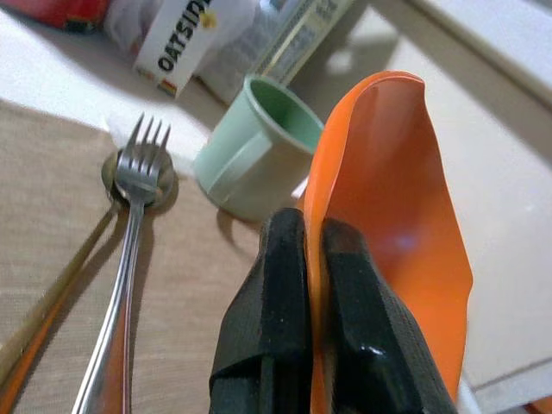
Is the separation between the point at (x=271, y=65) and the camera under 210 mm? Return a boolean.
False
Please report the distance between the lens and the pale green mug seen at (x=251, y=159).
I'd estimate 8.3 in.
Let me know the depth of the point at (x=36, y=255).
Roughly 6.1 in.
